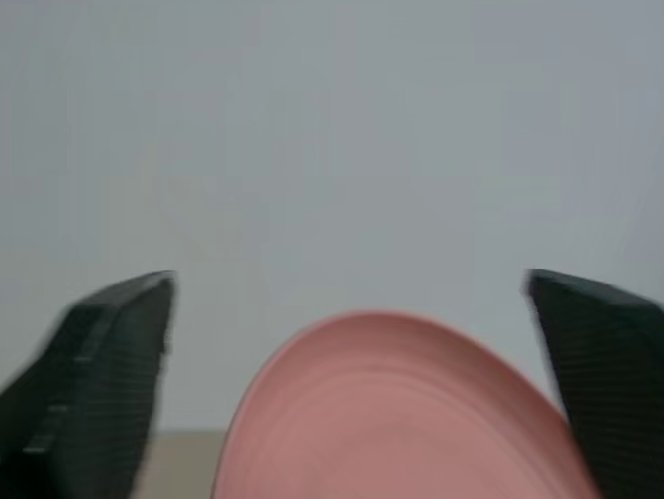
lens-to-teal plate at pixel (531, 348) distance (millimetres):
Not found.
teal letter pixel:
Teal letter not found.
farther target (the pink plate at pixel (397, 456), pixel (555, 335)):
pink plate at pixel (397, 456)
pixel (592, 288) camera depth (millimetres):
90
